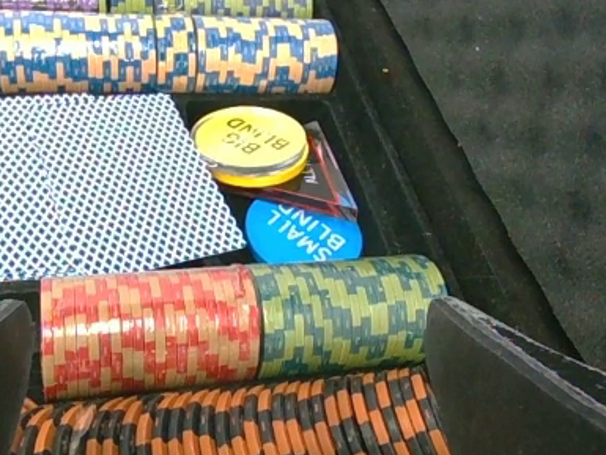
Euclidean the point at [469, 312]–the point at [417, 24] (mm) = 236
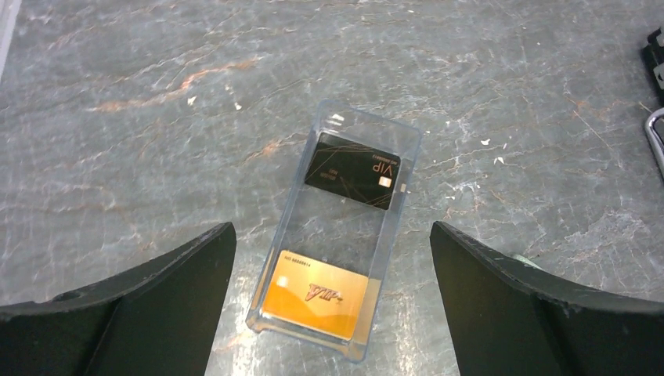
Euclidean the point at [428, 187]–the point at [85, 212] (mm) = 331
